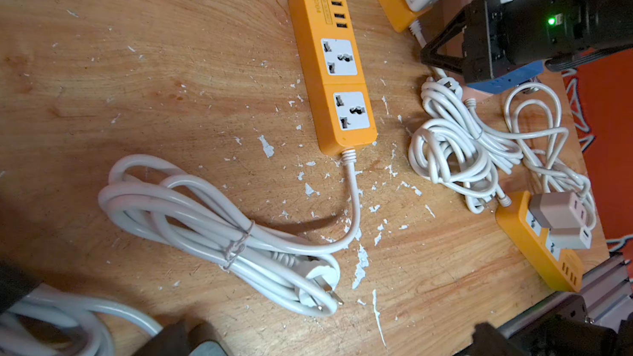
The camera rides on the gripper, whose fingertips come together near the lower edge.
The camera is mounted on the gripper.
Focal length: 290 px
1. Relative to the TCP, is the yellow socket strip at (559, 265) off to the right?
yes
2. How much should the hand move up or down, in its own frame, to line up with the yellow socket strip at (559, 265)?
18.3cm down
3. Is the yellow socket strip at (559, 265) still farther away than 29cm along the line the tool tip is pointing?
no
